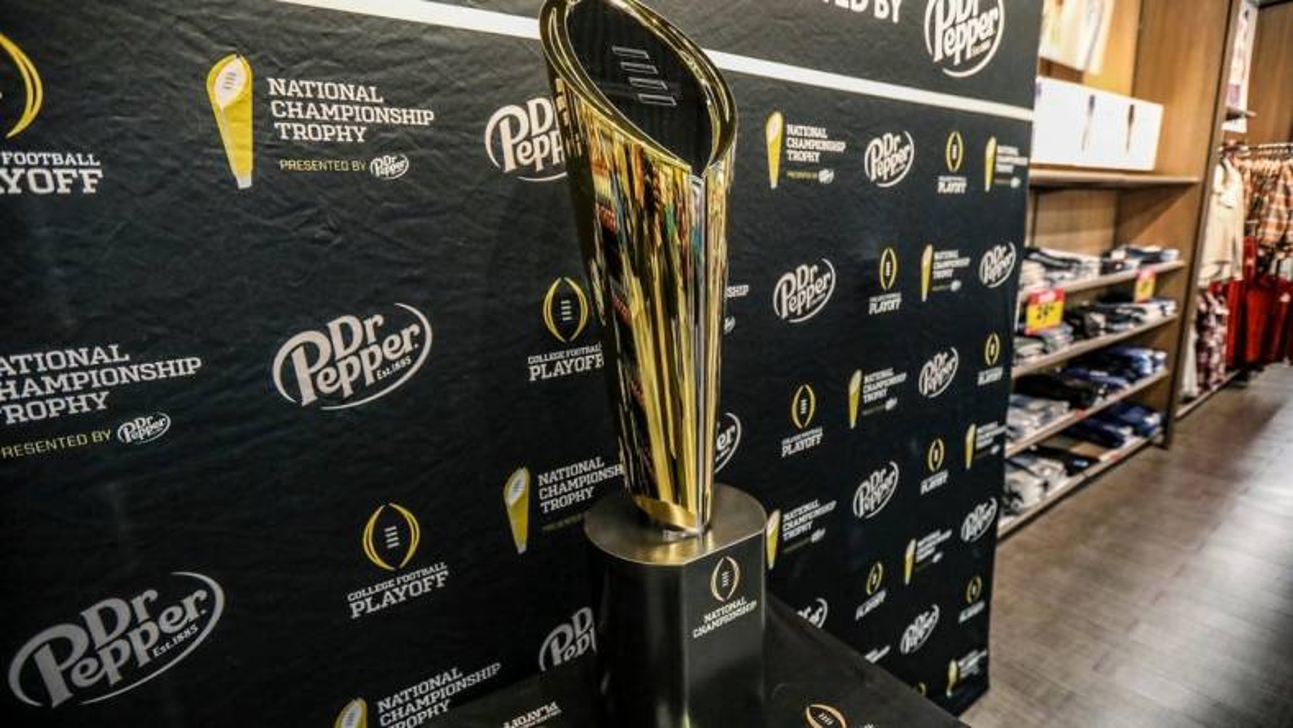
the depth at the hanging garment near (1224, 227) (cm)? Don't use digits.
Answer:
three hundred eighty-eight centimetres
Tell me how far into the scene the wooden shelf near (1087, 348) sits, measured from the camera. Use cm. Don't use digits.
Answer:
three hundred eight centimetres
